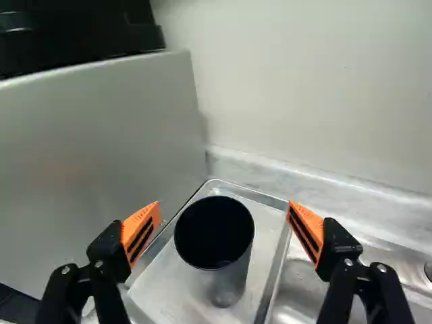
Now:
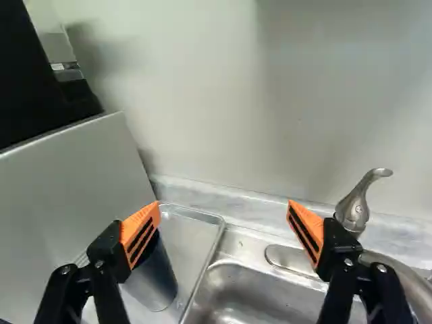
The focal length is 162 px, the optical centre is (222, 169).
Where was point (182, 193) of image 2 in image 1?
[239, 168]
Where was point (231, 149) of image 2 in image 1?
[328, 113]
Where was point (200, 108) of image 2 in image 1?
[297, 48]
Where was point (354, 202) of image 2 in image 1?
out of view
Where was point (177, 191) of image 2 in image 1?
[233, 165]
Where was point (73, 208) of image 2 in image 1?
[131, 169]
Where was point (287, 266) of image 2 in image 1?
hidden
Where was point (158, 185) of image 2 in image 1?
[211, 157]
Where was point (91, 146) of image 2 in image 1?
[155, 89]
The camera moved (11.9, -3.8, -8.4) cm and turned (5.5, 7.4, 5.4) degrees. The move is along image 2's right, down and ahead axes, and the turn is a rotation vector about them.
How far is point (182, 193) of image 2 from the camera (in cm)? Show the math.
In image 1: (239, 168)
Lens distortion: small
With the camera's turn undone = (239, 168) rotated by (-5.5, -7.4, -5.4) degrees = (219, 183)
Shift in x = 219 − 182 = 37 px
Pixels from centre = 219 − 222 = -3 px
Depth = (focal length × move right − pixels from centre × move ahead) ÷ shift = (162 × 11.9 − (-3) × (-8.4)) ÷ 37 = (1927.8 − 25.2) ÷ 37 = 1902.6 ÷ 37 = 51.4 cm
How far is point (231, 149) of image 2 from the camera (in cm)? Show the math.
In image 1: (328, 113)
Lens distortion: small
With the camera's turn undone = (328, 113) rotated by (-5.5, -7.4, -5.4) degrees = (293, 125)
Shift in x = 293 − 231 = 62 px
Pixels from centre = 293 − 222 = 71 px
Depth = (focal length × move right − pixels from centre × move ahead) ÷ shift = (162 × 11.9 − 71 × (-8.4)) ÷ 62 = (1927.8 − (-596.4)) ÷ 62 = 2524.2 ÷ 62 = 40.7 cm
